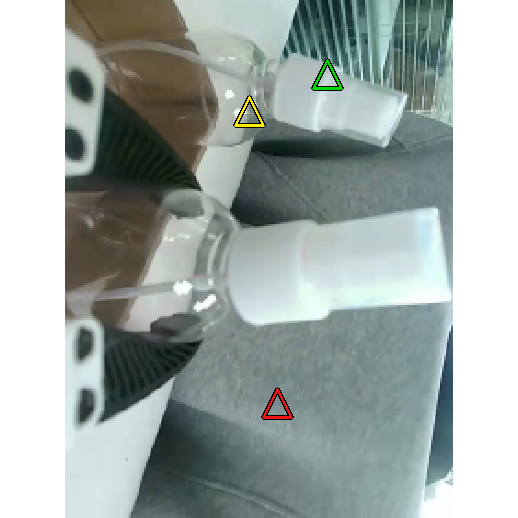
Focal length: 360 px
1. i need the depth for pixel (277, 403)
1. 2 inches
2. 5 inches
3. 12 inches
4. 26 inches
3
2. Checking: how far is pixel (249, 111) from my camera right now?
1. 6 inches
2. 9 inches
1
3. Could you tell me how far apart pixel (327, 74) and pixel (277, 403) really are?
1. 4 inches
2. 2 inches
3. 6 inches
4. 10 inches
4
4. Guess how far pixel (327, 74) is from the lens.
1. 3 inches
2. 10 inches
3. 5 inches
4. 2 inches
3
